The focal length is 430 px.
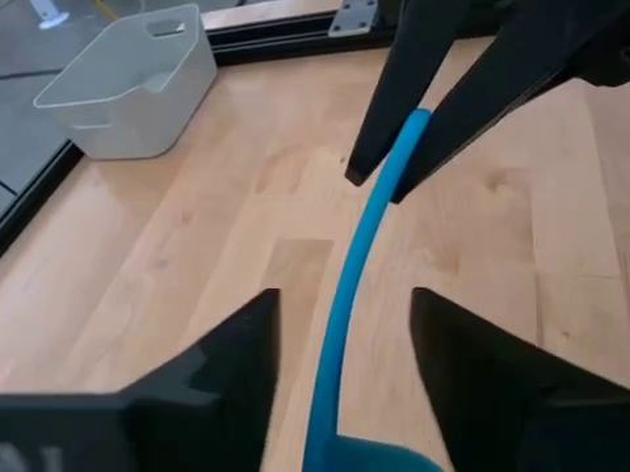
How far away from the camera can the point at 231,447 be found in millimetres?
63

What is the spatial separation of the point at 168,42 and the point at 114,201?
0.246 metres

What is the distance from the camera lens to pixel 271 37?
560 millimetres

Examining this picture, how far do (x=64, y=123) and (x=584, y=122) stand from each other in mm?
500

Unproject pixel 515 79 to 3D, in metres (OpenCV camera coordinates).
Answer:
(0.036, -0.029, 0.078)

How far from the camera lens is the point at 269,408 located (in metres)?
0.090

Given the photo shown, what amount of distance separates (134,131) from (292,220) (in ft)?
0.694

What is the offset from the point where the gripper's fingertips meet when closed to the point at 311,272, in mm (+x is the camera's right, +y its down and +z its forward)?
(-11, 7, 207)

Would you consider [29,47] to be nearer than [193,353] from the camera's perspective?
No

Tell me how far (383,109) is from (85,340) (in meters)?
0.331

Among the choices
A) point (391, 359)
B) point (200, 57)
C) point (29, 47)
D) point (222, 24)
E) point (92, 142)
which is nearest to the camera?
point (391, 359)

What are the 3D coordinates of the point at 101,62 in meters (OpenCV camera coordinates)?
(-0.268, -0.218, 0.526)

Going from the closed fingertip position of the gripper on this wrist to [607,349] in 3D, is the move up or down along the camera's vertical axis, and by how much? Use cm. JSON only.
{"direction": "down", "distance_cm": 4.2}

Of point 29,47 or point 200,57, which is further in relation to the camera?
point 29,47

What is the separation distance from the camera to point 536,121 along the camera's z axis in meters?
0.358

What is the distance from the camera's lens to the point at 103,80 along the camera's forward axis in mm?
528

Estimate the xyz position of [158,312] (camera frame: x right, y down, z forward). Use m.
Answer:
(-0.123, 0.060, 0.328)

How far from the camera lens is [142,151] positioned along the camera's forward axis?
18.09 inches

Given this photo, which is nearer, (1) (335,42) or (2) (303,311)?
(2) (303,311)

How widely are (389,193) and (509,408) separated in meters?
0.040

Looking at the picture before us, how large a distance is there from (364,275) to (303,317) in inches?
2.05

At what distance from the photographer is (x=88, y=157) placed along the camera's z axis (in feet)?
1.663

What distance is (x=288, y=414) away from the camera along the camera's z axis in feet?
0.831

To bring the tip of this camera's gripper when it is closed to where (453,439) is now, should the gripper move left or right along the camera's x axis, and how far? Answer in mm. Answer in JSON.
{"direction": "right", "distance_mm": 19}

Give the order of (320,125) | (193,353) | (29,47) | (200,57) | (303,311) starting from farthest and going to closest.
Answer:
(29,47) > (200,57) > (320,125) > (303,311) > (193,353)

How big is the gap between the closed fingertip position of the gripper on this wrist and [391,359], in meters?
0.164

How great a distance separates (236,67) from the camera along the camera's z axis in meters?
0.555
